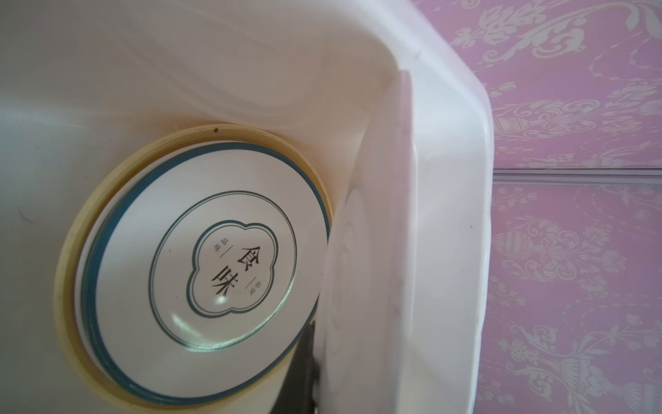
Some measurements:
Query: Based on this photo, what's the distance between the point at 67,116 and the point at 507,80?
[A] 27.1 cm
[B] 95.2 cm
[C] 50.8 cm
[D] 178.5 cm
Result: C
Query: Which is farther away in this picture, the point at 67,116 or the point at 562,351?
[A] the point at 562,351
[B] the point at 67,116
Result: A
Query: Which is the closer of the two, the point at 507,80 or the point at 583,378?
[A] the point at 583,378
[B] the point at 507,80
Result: B
